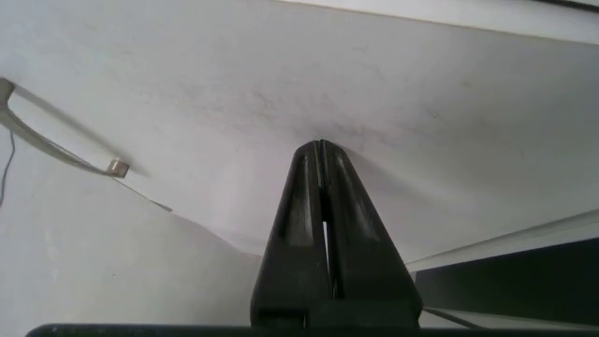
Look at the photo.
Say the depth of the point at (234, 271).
Around 83.3 cm.
